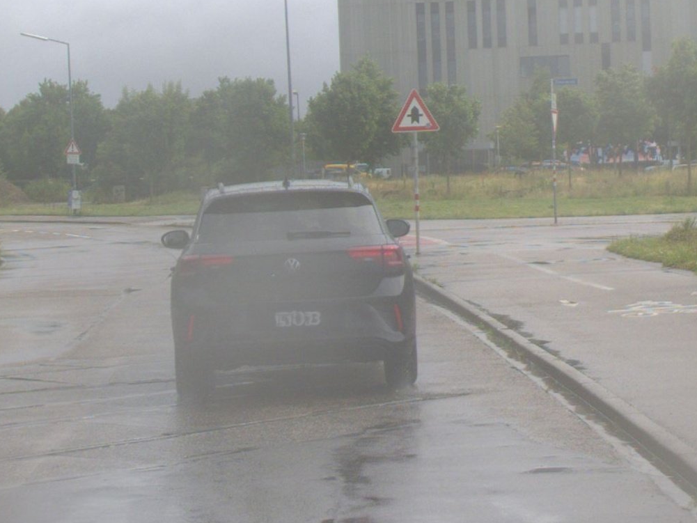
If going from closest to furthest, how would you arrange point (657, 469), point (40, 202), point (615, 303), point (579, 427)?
point (657, 469) < point (579, 427) < point (40, 202) < point (615, 303)

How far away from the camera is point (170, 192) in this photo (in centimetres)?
1630

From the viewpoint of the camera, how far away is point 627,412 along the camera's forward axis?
14732 millimetres

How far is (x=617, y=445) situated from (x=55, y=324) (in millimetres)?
4596

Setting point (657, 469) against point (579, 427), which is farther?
point (579, 427)

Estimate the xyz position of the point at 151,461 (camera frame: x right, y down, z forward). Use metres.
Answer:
(-1.34, 1.36, 16.33)

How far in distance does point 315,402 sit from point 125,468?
349 cm

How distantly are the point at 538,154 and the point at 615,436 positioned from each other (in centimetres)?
2784

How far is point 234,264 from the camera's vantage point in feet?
53.7

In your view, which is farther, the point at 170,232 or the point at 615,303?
the point at 615,303

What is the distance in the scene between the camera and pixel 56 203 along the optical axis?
16.3m

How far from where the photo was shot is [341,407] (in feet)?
53.6

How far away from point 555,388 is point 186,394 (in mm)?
2646

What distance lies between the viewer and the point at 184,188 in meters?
16.4

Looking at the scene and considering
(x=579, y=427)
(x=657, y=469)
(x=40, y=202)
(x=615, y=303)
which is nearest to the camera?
(x=657, y=469)

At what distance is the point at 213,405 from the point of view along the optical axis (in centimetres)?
1644

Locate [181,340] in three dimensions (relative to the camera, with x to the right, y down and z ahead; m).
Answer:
(-1.14, 0.54, 16.35)

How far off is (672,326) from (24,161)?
7.08 m

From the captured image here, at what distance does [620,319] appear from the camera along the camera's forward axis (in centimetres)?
2250

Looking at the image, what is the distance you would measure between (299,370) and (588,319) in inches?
278

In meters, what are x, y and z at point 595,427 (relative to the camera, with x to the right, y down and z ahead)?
(1.49, 0.99, 14.40)

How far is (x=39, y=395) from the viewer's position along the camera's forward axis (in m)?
18.2

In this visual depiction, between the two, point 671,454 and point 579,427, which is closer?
point 671,454
